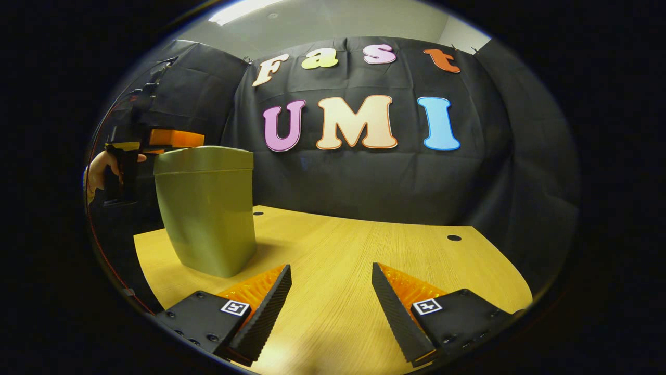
### How far is the spot at pixel column 403, row 271 from where the picture was taken?
~33.1 cm

### Who's farther from the camera here, the spot at pixel column 337, row 143 or the spot at pixel column 341, row 265?
the spot at pixel column 337, row 143

### Need depth of the spot at pixel column 298, row 266 from the camera.
~36.4 cm

### What is the depth value of the spot at pixel column 266, row 204?
~95.3 cm

